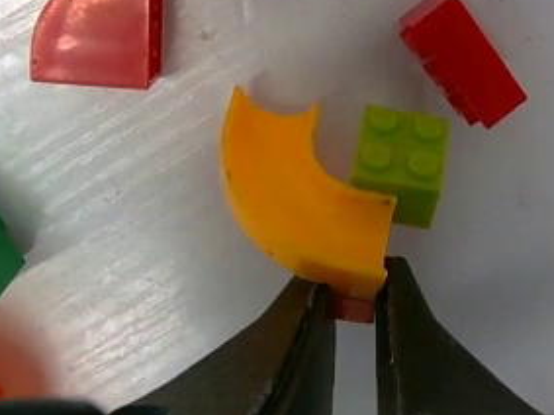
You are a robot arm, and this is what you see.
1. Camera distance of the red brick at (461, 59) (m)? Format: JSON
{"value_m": 0.133}
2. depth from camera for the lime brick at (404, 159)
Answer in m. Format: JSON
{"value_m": 0.132}
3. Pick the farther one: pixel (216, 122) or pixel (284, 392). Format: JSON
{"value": "pixel (216, 122)"}
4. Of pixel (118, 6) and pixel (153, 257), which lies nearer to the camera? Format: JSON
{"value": "pixel (118, 6)"}
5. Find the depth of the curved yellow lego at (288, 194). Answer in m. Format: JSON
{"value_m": 0.131}
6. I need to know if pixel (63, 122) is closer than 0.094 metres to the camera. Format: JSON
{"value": false}
